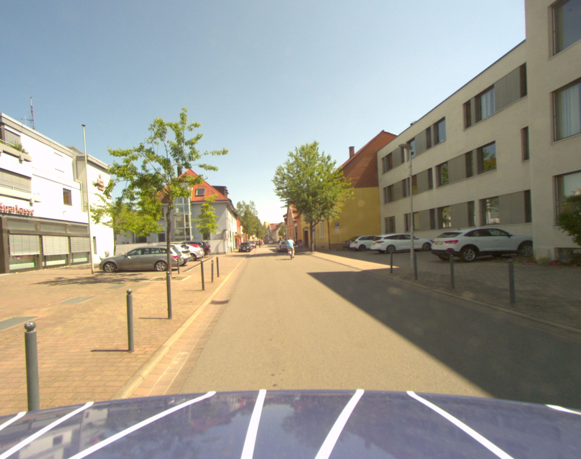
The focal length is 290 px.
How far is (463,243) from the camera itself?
13802 millimetres

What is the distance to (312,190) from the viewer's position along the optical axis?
28.2 metres

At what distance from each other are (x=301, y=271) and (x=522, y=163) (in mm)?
13086

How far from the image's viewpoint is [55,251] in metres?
18.9

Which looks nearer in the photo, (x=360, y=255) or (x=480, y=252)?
(x=480, y=252)

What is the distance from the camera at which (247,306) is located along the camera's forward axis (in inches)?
294

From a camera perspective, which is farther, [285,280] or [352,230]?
[352,230]

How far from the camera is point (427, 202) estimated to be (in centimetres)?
2536

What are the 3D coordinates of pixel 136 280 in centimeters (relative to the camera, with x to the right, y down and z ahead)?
(-728, 240, 1272)

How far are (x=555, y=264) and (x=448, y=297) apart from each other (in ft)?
22.9

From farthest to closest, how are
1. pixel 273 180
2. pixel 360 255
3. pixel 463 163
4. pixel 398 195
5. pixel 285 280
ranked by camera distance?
1. pixel 273 180
2. pixel 398 195
3. pixel 360 255
4. pixel 463 163
5. pixel 285 280

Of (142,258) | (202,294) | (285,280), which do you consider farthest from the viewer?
(142,258)

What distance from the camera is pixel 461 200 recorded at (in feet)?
70.0

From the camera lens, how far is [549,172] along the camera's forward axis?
12.5 meters

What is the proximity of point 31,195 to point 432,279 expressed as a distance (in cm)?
2371

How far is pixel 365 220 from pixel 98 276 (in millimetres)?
27396

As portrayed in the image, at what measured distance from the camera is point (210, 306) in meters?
7.68

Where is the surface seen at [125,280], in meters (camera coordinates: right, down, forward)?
(-7.84, 2.40, 12.78)

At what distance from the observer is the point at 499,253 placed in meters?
13.9

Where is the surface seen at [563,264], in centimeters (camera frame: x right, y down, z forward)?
(985, 132, 1148)

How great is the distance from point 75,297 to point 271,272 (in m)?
8.42

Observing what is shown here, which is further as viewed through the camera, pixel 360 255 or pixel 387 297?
pixel 360 255

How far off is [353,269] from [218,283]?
22.6 ft
